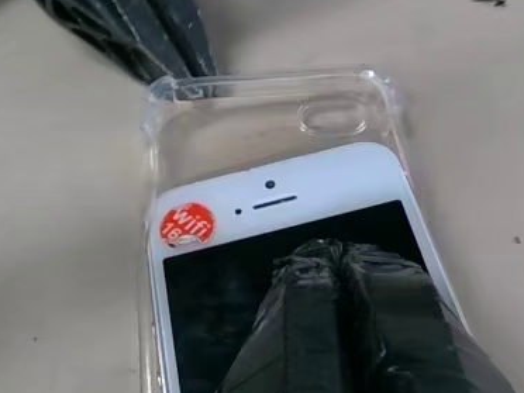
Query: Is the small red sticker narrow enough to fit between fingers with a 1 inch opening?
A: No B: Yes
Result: B
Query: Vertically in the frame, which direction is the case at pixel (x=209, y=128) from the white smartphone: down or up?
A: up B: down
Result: A
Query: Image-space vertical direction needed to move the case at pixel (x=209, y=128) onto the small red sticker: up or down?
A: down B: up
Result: A
